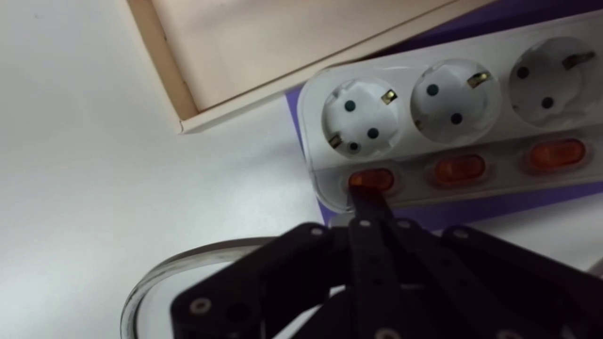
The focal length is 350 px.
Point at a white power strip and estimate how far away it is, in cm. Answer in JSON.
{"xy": [482, 102], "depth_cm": 16.4}
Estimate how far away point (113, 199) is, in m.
0.238
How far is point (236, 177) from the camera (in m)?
0.222
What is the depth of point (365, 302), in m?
0.079
